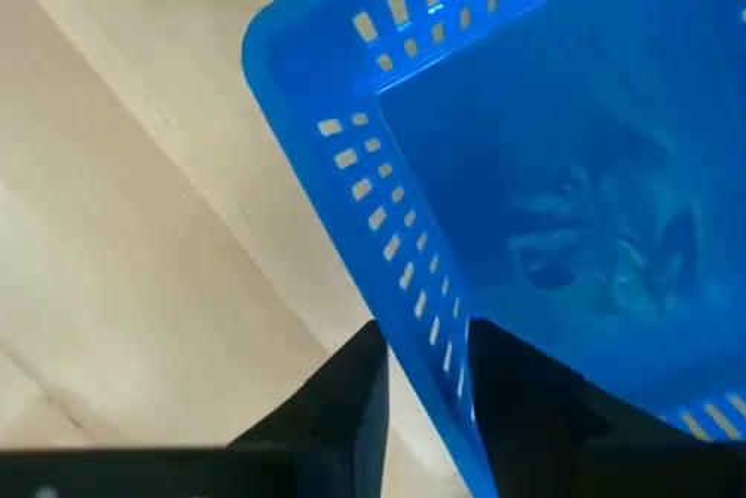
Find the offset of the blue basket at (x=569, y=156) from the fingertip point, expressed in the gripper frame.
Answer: right: 1.7 in; up: 1.5 in; forward: 1.6 in
